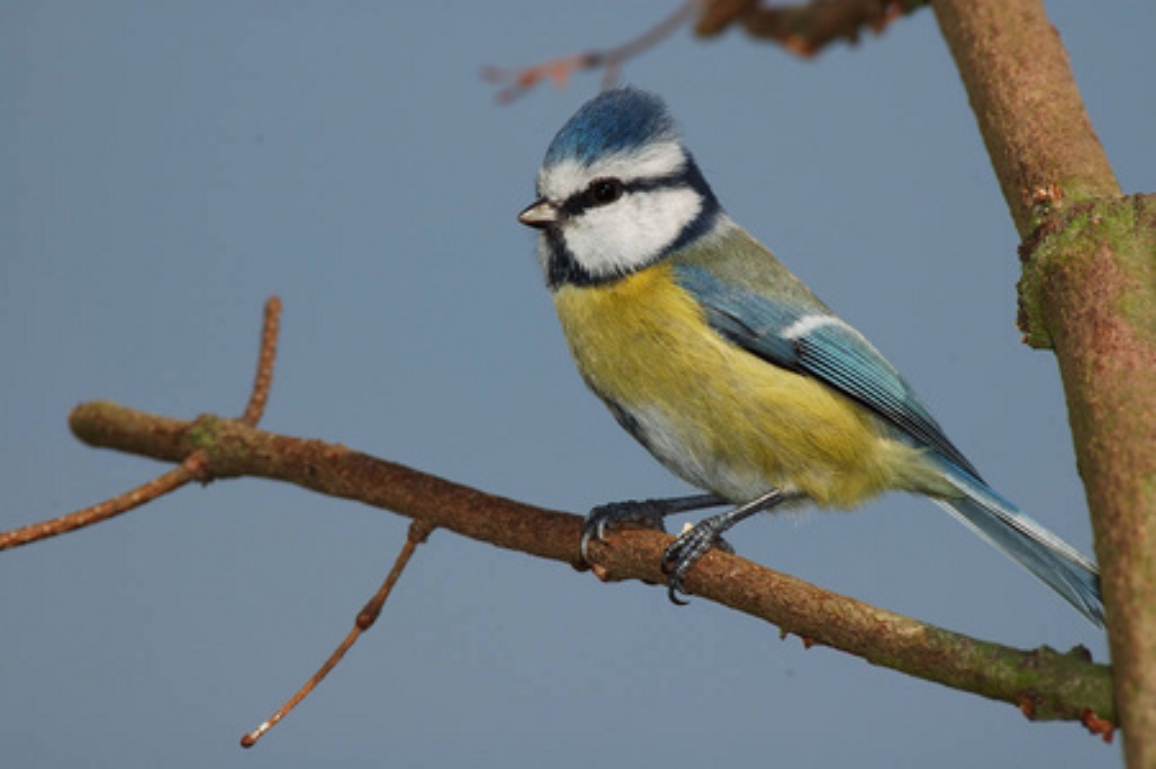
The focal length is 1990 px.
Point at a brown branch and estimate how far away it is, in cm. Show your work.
Location: (624, 557)
Opposite edges: (78, 411), (1108, 695)
Size in pixels = √((1108 - 78)² + (695 - 411)²) = 1068 px
Real size ≈ 15.2 cm
Distance from the camera = focal length × real size / size in pixels = 1990 × 15.2 / 1068 = 28.3 cm
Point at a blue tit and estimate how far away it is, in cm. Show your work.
Location: (734, 355)
Opposite edges: (539, 175), (1098, 621)
Size in pixels = √((1098 - 539)² + (621 - 175)²) = 715 px
Real size ≈ 11.3 cm
Distance from the camera = focal length × real size / size in pixels = 1990 × 11.3 / 715 = 31.5 cm
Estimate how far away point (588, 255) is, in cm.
32.0
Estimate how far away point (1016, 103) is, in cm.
30.8
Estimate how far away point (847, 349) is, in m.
0.320
